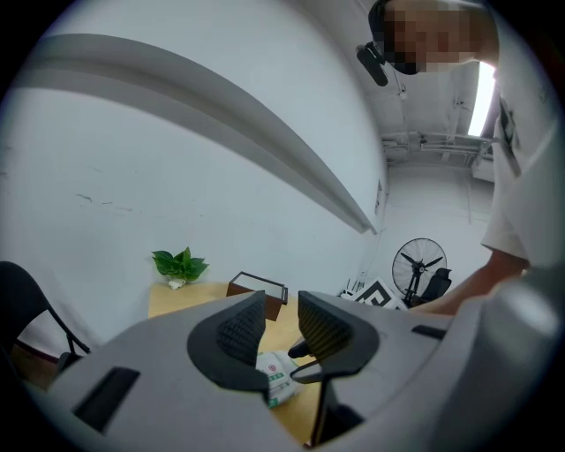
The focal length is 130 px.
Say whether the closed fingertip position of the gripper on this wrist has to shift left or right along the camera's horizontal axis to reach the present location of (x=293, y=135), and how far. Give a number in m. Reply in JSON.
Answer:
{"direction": "right", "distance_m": 0.042}

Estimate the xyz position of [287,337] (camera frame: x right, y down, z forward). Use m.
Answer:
(0.016, 0.369, 0.363)

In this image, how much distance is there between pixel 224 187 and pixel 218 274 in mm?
398

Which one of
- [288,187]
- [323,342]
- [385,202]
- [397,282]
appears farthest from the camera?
[385,202]

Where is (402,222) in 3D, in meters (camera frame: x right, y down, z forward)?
(2.381, -0.074, 2.136)

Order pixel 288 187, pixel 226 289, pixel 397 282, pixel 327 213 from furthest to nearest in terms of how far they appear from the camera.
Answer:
1. pixel 397 282
2. pixel 327 213
3. pixel 288 187
4. pixel 226 289

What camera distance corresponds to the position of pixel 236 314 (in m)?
0.07

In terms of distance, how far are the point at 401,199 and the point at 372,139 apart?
1626 mm

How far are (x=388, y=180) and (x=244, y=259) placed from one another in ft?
11.29

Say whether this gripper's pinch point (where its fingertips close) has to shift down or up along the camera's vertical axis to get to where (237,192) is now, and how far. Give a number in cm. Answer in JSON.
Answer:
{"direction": "up", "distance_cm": 20.6}

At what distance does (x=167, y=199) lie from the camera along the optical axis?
15.53 inches

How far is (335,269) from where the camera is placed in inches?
57.91

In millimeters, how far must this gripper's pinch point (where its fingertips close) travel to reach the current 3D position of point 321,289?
1437

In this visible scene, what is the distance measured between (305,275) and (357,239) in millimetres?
1258

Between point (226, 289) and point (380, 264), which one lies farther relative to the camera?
point (380, 264)

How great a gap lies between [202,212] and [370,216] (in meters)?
1.92

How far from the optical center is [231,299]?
9.1cm

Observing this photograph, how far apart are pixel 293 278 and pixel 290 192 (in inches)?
24.69

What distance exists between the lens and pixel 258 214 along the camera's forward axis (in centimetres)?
66.9

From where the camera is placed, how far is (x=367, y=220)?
1.65 m

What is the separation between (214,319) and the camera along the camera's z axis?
0.206 ft

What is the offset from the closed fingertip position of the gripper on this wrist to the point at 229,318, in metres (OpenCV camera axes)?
(-0.039, 0.001, -0.043)

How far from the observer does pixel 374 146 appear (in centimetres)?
156.4

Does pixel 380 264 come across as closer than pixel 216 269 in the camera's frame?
No

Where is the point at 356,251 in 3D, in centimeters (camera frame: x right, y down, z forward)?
(116.4, 40.3, 193.6)

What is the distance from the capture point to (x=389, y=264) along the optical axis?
2.06 meters

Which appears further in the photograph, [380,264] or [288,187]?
[380,264]
